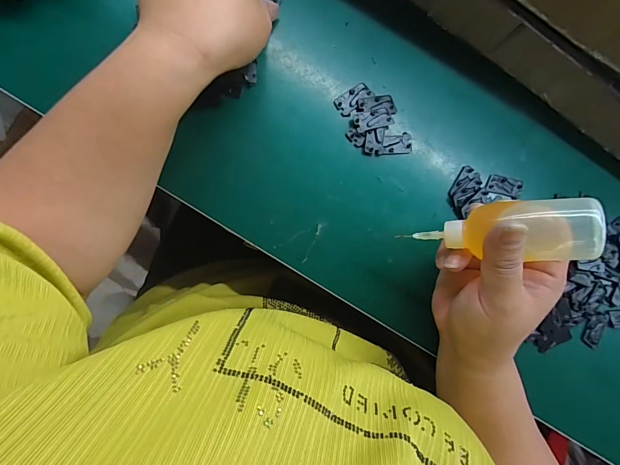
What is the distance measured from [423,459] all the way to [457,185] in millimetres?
224

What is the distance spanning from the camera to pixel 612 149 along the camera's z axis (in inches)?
13.25

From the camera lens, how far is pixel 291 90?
1.028 ft

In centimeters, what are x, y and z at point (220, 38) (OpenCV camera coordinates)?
(-5.5, -11.9, 21.9)

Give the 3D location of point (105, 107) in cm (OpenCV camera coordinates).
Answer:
(-12.1, -7.3, 21.0)

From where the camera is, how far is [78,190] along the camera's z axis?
0.217m

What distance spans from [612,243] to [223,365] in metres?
0.370

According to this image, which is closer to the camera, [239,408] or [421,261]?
[239,408]

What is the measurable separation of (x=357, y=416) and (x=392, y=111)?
24.6 cm

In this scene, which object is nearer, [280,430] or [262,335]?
[280,430]

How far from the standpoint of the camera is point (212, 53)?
221mm

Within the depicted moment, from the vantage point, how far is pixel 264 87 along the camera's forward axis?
0.310m

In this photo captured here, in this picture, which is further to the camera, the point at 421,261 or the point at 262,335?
the point at 421,261

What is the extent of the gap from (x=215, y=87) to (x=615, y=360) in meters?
0.466

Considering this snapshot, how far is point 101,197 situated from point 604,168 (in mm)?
431

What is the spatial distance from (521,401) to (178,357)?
0.859 ft

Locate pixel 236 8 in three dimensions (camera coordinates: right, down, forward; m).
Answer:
(-0.045, -0.138, 0.220)

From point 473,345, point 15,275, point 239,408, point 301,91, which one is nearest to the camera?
point 239,408

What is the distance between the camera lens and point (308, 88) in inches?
12.37

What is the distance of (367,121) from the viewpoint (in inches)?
12.32

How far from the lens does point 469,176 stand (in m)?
0.328

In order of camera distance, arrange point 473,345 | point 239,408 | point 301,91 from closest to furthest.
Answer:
point 239,408
point 473,345
point 301,91

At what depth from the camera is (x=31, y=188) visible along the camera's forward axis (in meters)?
0.213
